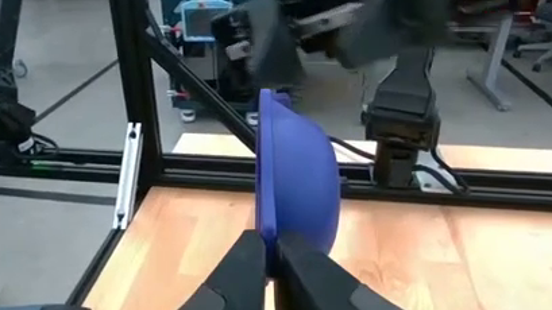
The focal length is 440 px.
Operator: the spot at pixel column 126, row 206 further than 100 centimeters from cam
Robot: no
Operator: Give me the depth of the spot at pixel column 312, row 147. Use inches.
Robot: 5.0 inches
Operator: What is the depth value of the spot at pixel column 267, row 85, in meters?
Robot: 0.236 meters
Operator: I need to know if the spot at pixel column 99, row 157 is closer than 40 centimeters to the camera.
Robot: no
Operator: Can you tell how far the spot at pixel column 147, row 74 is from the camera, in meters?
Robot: 0.577 meters
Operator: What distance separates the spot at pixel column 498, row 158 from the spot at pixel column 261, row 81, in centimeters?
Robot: 62.3 centimeters
